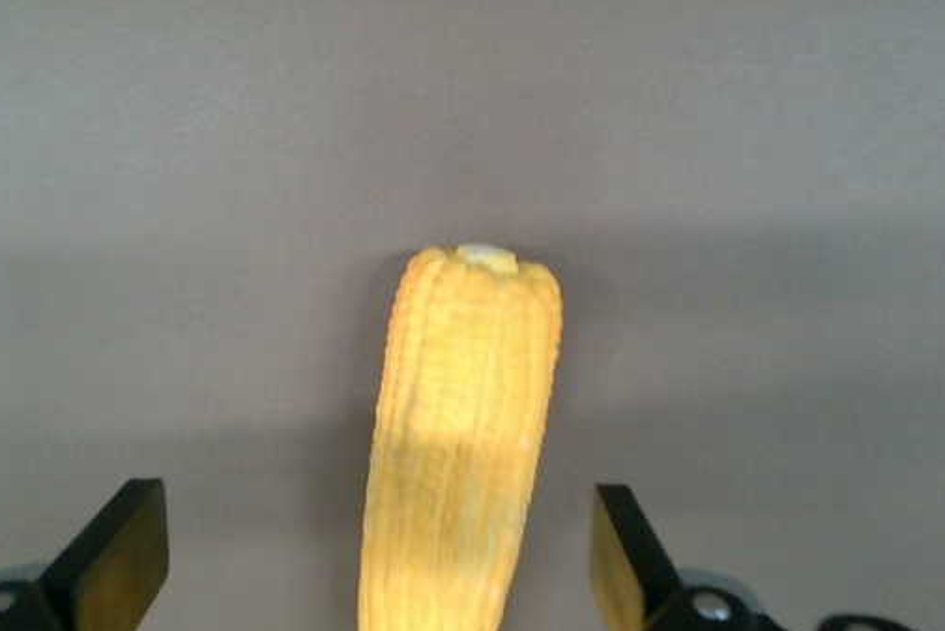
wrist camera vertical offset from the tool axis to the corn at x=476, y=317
From the hand camera's perspective, the corn is offset from the gripper centerline by 3.3 centimeters up.
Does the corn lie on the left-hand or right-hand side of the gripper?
In this image, the corn sits on the gripper's right.
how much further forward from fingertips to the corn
The forward distance from the fingertips along the gripper's pointing direction to the corn is 4.1 centimeters.
